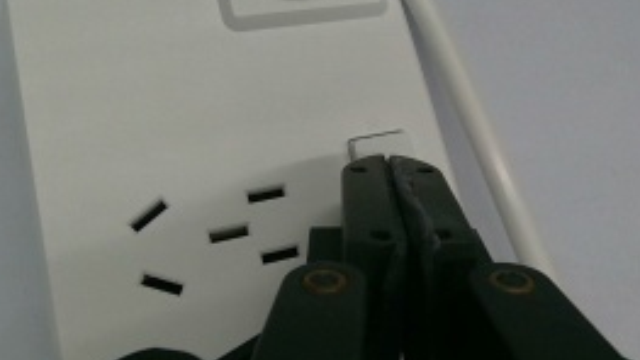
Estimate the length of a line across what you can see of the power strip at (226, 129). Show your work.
True size ≈ 8.4 cm
Endpoints: (33, 159), (428, 99)
Apparent size = √((428 - 33)² + (159 - 99)²) = 400 px
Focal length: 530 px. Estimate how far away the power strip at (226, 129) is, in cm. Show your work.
Depth = focal length × true size / apparent size = 530 × 8.4 / 400 = 11.1 cm
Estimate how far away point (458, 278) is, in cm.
7.7
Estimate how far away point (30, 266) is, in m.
0.119
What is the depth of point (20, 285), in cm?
11.7
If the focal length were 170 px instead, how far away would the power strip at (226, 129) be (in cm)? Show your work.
Depth = focal length × true size / apparent size = 170 × 8.4 / 400 = 3.6 cm
